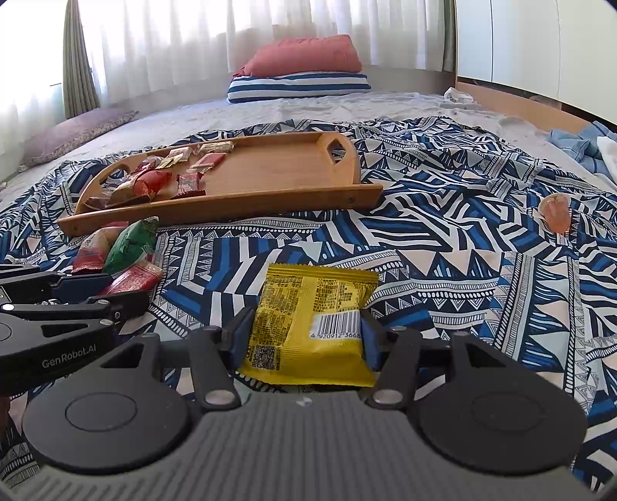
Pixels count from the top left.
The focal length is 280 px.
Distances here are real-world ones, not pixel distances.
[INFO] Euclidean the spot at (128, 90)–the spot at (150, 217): 172 cm
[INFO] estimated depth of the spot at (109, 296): 15 cm
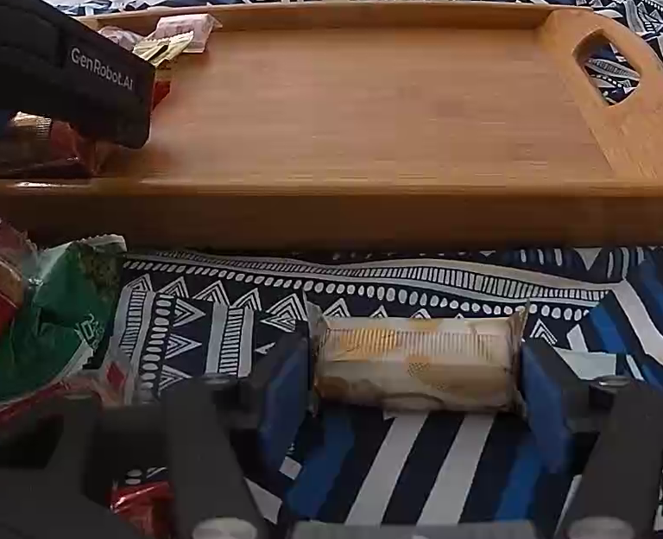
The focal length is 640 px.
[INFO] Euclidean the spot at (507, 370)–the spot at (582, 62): 26 cm
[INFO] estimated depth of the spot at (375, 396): 15 cm
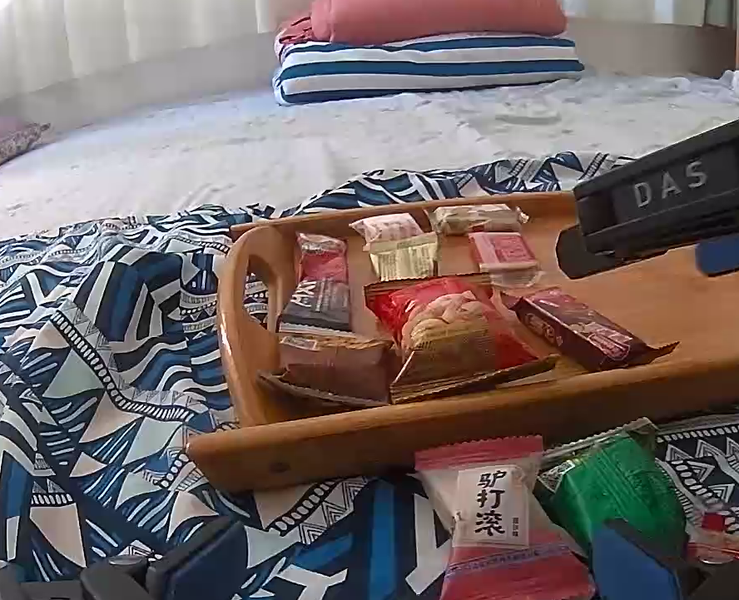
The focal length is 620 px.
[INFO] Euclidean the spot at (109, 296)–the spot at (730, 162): 30 cm
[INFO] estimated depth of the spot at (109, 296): 32 cm
